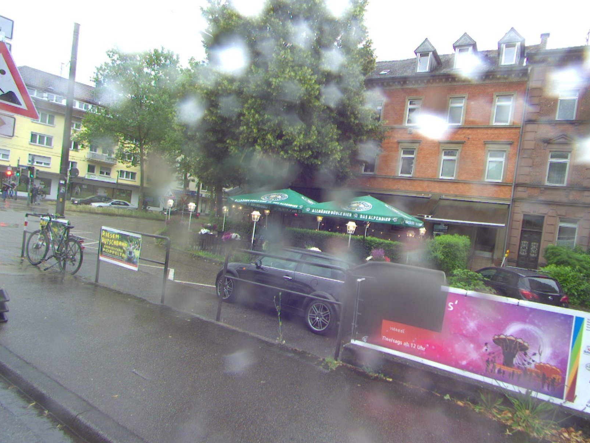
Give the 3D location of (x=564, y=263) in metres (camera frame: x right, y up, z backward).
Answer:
(11.68, -1.75, -15.16)

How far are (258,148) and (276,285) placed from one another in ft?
38.5

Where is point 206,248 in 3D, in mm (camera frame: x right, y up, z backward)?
(-4403, -1305, -18405)

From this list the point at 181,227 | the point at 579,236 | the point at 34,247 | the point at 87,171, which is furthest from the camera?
the point at 87,171

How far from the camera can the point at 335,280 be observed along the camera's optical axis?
6.42 m

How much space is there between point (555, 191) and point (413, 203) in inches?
315

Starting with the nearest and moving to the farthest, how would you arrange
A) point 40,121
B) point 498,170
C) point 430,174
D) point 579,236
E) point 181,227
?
point 40,121 < point 181,227 < point 579,236 < point 498,170 < point 430,174

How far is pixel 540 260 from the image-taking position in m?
20.6

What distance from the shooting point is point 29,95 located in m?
4.39

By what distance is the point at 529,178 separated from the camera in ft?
69.2

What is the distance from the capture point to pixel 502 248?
2171 centimetres

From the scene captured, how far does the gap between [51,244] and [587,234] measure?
24272mm

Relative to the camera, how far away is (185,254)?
54.7ft

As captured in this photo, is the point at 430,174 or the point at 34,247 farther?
the point at 430,174

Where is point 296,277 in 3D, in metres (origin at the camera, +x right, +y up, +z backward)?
(0.04, -1.04, -6.97)

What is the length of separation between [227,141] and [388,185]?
11.8 metres

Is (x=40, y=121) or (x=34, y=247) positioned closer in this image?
(x=40, y=121)

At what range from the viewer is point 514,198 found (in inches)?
842

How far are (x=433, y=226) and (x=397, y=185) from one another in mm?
3716

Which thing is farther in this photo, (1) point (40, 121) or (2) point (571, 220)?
(2) point (571, 220)

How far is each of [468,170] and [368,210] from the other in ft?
42.1

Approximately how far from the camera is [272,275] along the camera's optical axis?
7236mm

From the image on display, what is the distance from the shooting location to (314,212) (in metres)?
14.3
